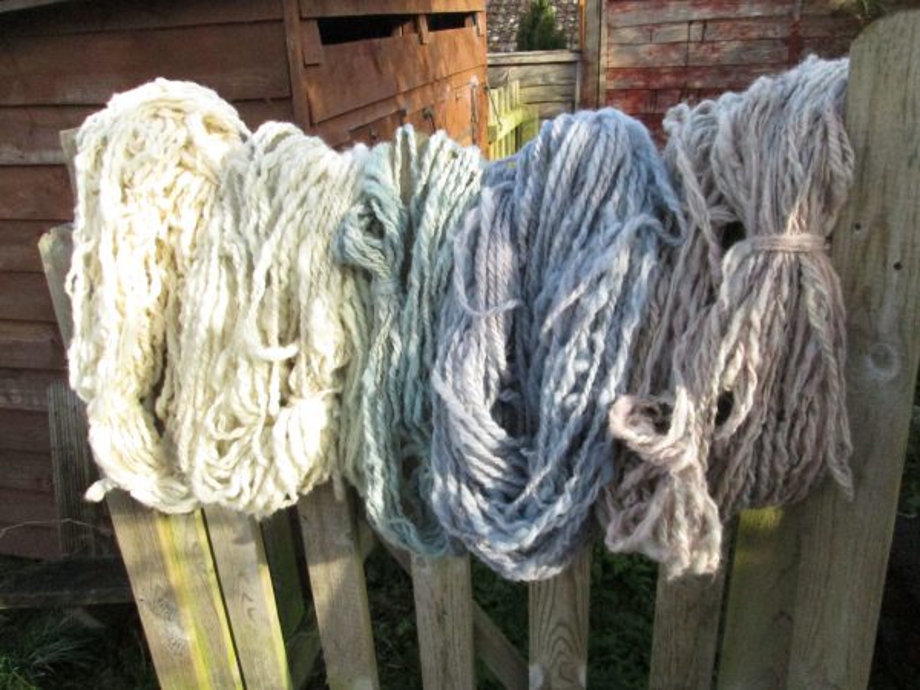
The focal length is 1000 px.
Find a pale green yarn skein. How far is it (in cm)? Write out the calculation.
Pixel: (399, 325)
Opposite edges: (387, 537), (411, 129)
Size in the image = sqrt((411 - 387)**2 + (537 - 129)**2) = 409 px
True size ~ 39.0 cm
Depth = focal length * true size / size in the image = 1000 * 39.0 / 409 = 95.4 cm
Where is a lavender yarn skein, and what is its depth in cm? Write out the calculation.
Pixel: (546, 339)
Opposite edges: (496, 569), (597, 114)
Size in the image = sqrt((597 - 496)**2 + (569 - 114)**2) = 466 px
True size ~ 41.7 cm
Depth = focal length * true size / size in the image = 1000 * 41.7 / 466 = 89.5 cm
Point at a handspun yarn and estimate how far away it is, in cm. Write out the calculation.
Pixel: (742, 325)
Opposite edges: (692, 569), (802, 63)
Size in the image = sqrt((802 - 692)**2 + (569 - 63)**2) = 518 px
True size ~ 44.1 cm
Depth = focal length * true size / size in the image = 1000 * 44.1 / 518 = 85.1 cm
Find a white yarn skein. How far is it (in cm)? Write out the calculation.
Pixel: (140, 273)
Opposite edges: (121, 485), (158, 80)
Size in the image = sqrt((158 - 121)**2 + (485 - 80)**2) = 407 px
True size ~ 40.4 cm
Depth = focal length * true size / size in the image = 1000 * 40.4 / 407 = 99.3 cm
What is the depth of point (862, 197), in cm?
86.0
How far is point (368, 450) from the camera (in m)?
0.955
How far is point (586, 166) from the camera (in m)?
0.891
